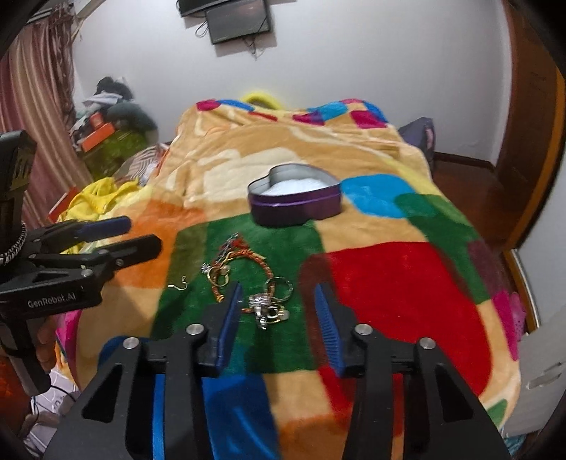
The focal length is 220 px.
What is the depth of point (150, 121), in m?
1.422
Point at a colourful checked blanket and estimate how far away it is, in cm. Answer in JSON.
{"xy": [402, 257], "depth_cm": 16.5}
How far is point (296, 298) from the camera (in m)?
0.163
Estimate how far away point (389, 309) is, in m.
0.139
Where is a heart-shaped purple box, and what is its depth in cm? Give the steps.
Position in the image: (295, 208)
Endpoints: (248, 199), (340, 188)
Span in pixels = sqrt((340 - 248)**2 + (199 - 188)**2) = 93 px
Actual span ~ 9.7 cm
Depth = focal length * actual span / span in pixels = 220 * 9.7 / 93 = 22.9 cm
